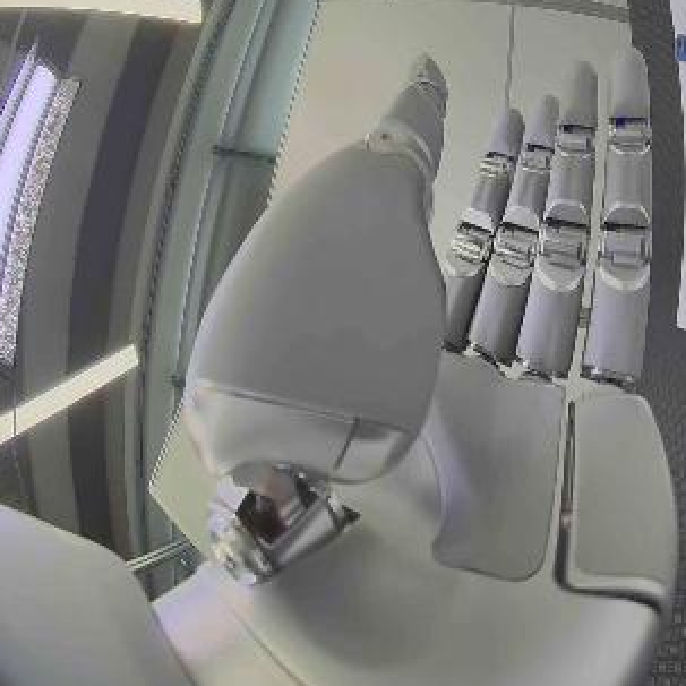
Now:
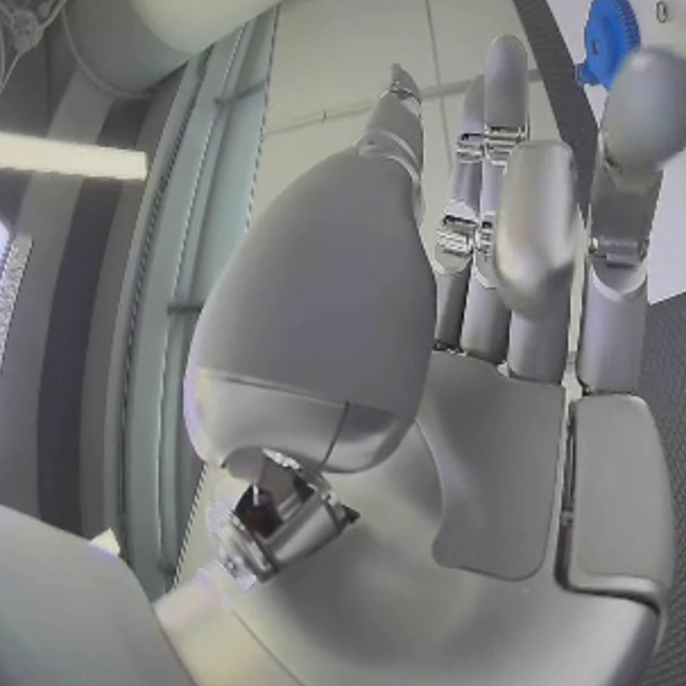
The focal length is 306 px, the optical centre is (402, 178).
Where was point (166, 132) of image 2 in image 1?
out of view
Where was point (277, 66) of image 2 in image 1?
out of view
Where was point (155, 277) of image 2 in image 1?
[202, 121]
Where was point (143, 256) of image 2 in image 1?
[193, 100]
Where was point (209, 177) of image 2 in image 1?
[265, 30]
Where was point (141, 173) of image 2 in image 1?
[198, 18]
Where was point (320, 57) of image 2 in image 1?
out of view
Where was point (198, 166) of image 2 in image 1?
[255, 17]
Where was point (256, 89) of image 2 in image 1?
out of view
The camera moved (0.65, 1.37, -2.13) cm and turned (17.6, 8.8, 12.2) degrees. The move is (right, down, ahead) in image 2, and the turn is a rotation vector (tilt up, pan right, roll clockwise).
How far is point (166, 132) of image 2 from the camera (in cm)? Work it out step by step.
In image 1: out of view, so can't triangulate
Depth by eye ≈ 157.0 cm
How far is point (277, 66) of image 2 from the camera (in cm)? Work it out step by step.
In image 1: out of view, so can't triangulate
Depth by eye ≈ 147.7 cm
